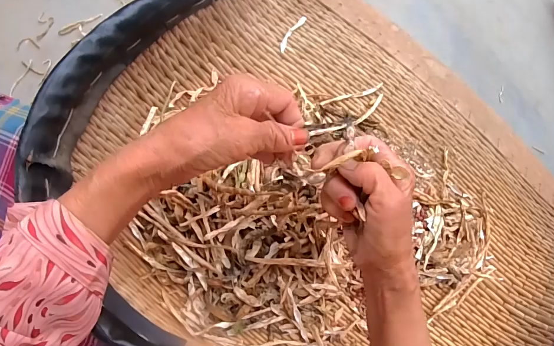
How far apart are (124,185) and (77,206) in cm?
3.3

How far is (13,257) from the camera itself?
181 millimetres

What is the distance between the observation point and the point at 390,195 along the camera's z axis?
25.3cm

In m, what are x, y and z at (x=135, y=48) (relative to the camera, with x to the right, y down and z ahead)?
(-0.142, -0.135, 0.344)

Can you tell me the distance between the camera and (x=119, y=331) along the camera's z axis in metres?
0.24

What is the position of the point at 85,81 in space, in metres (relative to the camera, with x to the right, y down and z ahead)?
(-0.171, -0.091, 0.293)

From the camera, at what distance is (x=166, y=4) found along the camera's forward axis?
0.34 meters

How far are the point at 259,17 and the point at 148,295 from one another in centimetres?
37.4

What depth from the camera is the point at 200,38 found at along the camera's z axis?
16.17 inches

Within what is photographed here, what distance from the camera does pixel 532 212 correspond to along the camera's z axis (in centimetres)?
45.3

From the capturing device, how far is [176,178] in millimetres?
230

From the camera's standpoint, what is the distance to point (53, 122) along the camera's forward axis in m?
0.27

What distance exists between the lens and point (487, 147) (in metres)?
0.47

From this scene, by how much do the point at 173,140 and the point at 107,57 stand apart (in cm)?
15.8

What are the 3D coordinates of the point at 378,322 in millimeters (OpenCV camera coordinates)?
(90, 126, 287)
